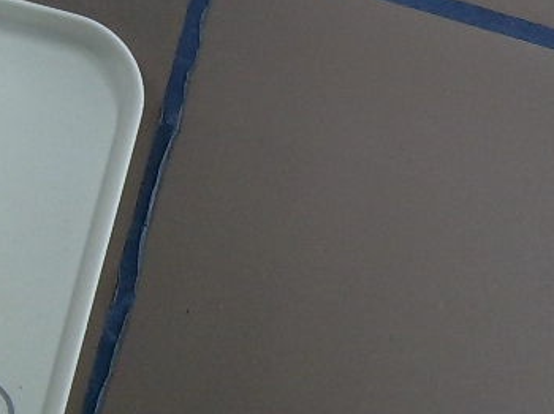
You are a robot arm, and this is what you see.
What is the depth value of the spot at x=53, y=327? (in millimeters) 321 millimeters
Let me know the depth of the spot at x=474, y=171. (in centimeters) 33.9 centimeters
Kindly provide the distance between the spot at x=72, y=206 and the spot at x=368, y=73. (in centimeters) 14.3 centimeters
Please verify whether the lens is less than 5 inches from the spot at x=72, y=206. no
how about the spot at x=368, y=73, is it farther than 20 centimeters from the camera yes
